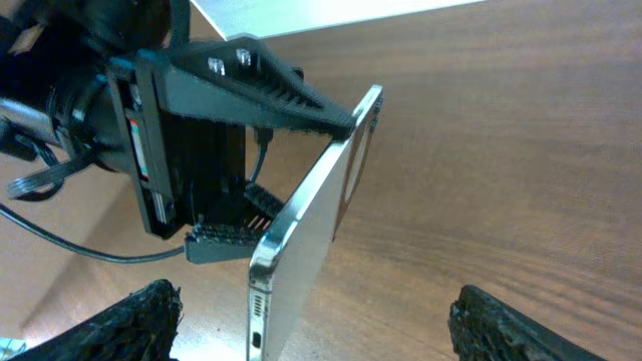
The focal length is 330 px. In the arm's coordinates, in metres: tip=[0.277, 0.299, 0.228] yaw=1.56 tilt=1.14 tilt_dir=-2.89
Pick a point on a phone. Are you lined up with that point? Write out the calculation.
Phone: at (291, 251)
Where the gripper would land if lowered straight down: (317, 299)
Error right in the picture ≈ -0.004 m
Error up in the picture ≈ 0.013 m
Picture right, in the arm's axes = (cos(yaw), sin(yaw)) = (cos(1.56), sin(1.56)) = (0.011, 1.000)
Picture up, in the arm's axes = (-sin(yaw), cos(yaw)) = (-1.000, 0.011)
Move = error right × picture right + error up × picture up = -0.004 × (0.011, 1.000) + 0.013 × (-1.000, 0.011) = (-0.013, -0.004) m
Goal = tip + move = (0.277, 0.299) + (-0.013, -0.004) = (0.264, 0.295) m
Distance to move = √((-0.013)² + (-0.004)²) = 0.014 m
Lined up (within 0.02 m)? 0.014 < 0.02, so yes
